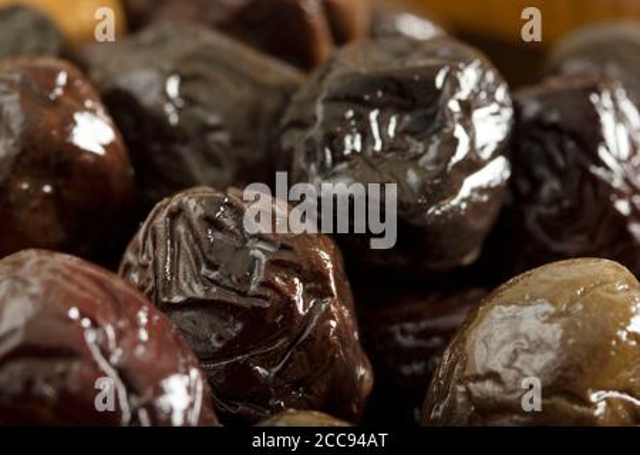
- Give me the depth of the surface at (639, 238). No need to be exact.
- 13 cm
- Give me the depth of the dark brown olive located at (253, 304). No need to be exact.
- 11 cm
- Does the surface at (316, 192) fall at a range of less than 30 cm from the camera? Answer yes or no.
- yes
- Estimate the distance from the camera to the surface at (93, 132). No need to be exact.
- 13 cm
- How far back from the lens is the surface at (289, 349)? No need to be exact.
- 11 cm
- Q: distance between the surface at (289, 349) and the surface at (639, 238)? No need to be exact.
- 4 cm
- Quick check: how far is the dark brown olive located at (253, 304) from the surface at (316, 192)? No need to be exact.
- 2 cm
